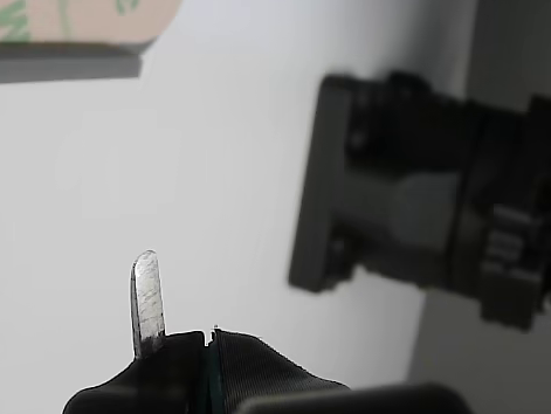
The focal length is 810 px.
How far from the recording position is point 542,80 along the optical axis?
0.908m

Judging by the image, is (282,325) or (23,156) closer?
(23,156)

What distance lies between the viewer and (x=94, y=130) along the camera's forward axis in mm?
332

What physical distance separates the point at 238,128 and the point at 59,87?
0.157m

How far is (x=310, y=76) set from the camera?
519 millimetres

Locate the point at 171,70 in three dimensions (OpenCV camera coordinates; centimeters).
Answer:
(-4.9, -6.4, 37.3)

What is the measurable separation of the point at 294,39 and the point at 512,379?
642 millimetres

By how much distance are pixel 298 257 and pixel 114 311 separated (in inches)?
8.27

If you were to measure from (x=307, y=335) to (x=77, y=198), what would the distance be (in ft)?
1.081

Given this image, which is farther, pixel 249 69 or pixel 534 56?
pixel 534 56

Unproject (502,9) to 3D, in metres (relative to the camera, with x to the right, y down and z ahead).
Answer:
(0.268, -0.233, 0.897)

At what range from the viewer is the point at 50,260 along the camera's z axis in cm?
32.6

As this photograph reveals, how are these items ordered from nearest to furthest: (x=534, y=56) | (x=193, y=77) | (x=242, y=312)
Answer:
(x=193, y=77) → (x=242, y=312) → (x=534, y=56)

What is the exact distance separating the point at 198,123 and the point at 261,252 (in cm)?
13.3

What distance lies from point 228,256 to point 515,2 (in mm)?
583

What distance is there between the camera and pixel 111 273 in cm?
37.0

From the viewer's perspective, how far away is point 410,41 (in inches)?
27.03

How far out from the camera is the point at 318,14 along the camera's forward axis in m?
0.505

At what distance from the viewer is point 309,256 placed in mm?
564

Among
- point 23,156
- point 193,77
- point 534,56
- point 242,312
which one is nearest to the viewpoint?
point 23,156

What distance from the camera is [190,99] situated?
0.395 metres

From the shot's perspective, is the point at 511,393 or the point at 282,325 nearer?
the point at 282,325

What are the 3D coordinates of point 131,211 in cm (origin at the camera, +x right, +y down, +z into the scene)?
(-6.7, 0.2, 37.3)
